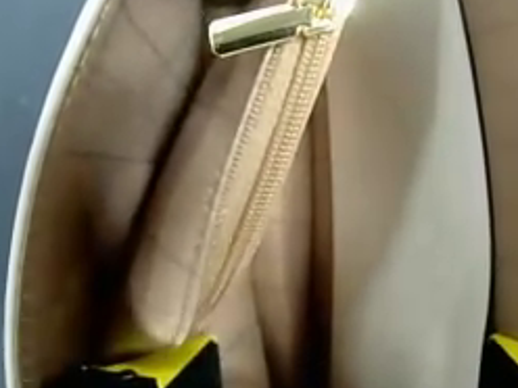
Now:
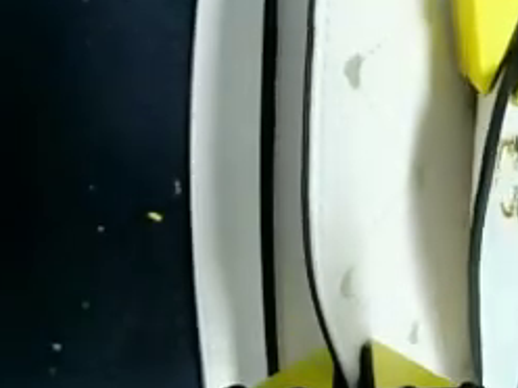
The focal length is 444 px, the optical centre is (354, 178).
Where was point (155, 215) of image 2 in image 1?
out of view
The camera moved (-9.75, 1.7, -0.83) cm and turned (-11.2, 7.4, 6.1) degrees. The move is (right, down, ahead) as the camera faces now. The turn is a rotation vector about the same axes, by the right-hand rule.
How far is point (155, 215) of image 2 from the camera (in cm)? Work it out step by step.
Same point in image 1: out of view, so can't triangulate
Estimated depth: about 11.2 cm
